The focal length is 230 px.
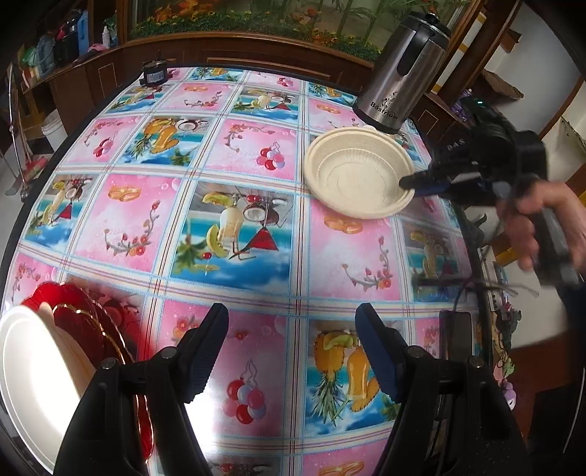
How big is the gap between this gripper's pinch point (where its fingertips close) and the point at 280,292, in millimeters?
102

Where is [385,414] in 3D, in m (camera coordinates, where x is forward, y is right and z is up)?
(0.190, 0.108, -0.195)

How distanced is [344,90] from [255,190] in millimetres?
469

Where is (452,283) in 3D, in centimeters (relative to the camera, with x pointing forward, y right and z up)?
(29.7, 26.1, -6.1)

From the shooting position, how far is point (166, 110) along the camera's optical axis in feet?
1.039

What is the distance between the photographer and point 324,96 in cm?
45.6

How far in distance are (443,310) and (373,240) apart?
0.500 ft

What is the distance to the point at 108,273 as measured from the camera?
187 millimetres

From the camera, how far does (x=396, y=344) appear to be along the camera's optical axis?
0.078m

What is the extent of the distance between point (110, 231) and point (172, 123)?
217 millimetres

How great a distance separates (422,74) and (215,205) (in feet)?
1.529

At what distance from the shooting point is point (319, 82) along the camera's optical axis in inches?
19.18

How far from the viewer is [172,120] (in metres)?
0.307

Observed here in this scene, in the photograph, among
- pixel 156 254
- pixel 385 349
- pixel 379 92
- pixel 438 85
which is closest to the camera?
pixel 385 349

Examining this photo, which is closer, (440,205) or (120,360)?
(120,360)

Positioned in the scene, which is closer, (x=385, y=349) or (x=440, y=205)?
(x=385, y=349)

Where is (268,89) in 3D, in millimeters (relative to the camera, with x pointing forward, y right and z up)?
(411, -54, 349)

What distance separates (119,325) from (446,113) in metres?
1.631

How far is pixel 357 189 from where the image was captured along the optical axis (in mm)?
299

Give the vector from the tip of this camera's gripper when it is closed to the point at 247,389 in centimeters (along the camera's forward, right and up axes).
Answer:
(4.8, -4.2, -10.0)

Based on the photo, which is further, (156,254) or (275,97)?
(275,97)

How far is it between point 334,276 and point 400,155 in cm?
20.1

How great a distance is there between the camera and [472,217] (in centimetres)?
111.7

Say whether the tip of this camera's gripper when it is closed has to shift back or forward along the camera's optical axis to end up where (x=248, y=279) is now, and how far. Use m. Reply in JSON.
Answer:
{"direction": "forward", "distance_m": 0.097}

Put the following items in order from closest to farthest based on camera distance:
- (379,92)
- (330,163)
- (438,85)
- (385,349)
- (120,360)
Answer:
(385,349), (120,360), (330,163), (379,92), (438,85)

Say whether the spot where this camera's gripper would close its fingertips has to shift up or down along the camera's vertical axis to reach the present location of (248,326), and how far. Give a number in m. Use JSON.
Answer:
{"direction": "down", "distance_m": 0.043}

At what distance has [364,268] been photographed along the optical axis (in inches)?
10.51
